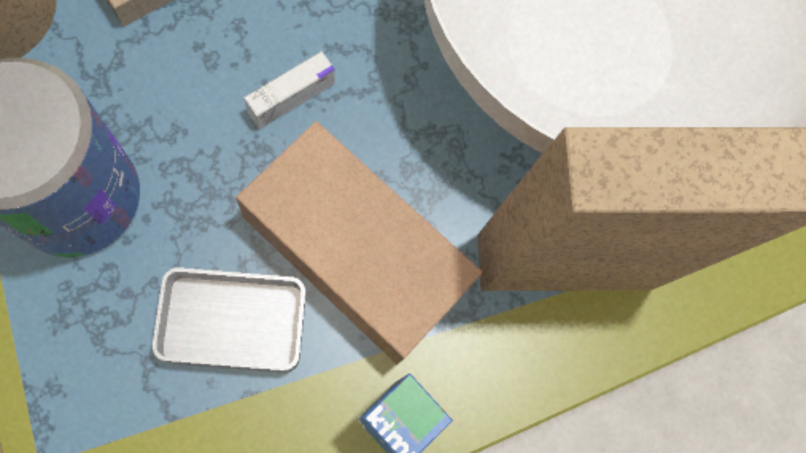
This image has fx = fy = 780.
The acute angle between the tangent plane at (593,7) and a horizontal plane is 0°.
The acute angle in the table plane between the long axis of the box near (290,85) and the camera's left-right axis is 35°.
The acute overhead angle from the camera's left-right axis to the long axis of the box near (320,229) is 42°.
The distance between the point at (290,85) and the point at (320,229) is 9.7 centimetres.
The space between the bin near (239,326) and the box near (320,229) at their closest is 0.6 centimetres.
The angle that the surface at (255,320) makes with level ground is 0°.
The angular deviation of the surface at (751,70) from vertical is 43°.
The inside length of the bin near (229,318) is 7.4 centimetres.
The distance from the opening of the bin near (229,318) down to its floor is 2.0 centimetres.
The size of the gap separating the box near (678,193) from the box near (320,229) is 0.7 centimetres.
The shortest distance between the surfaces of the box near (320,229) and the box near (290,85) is 2.8 centimetres.
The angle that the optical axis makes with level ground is 74°.
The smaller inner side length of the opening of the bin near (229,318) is 4.6 centimetres.
